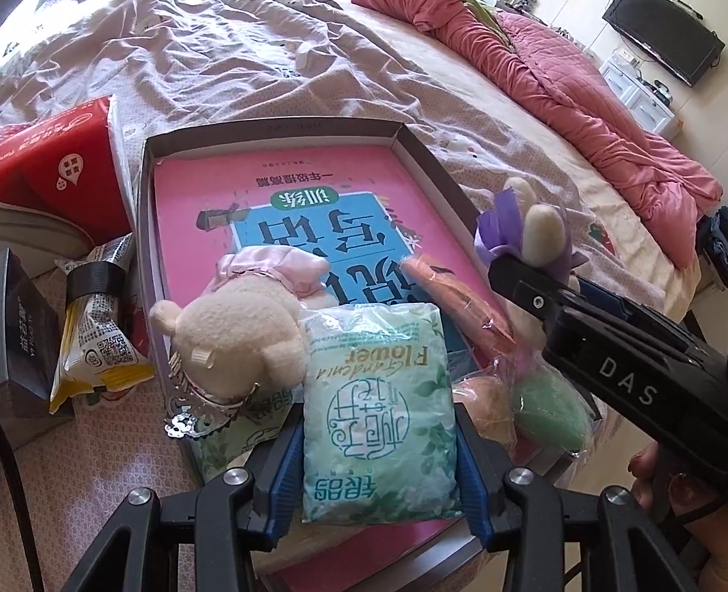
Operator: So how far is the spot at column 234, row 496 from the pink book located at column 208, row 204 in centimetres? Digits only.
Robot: 19.0
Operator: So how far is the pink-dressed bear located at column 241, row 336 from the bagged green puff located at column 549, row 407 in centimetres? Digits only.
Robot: 16.1
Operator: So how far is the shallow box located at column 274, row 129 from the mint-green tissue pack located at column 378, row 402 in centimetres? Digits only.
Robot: 23.1
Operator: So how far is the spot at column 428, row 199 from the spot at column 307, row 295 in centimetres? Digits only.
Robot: 17.2
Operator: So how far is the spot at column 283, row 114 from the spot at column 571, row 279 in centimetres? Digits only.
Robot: 27.5
